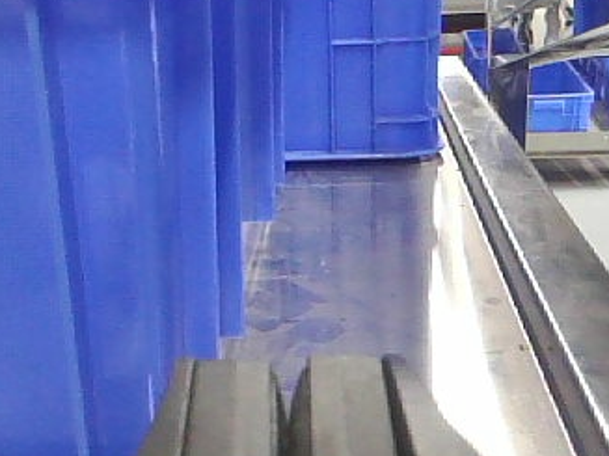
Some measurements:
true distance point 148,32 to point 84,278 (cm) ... 7.0
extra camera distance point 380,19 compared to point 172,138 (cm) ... 36.1
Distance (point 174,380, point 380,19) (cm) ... 52.9
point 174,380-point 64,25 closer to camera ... point 174,380
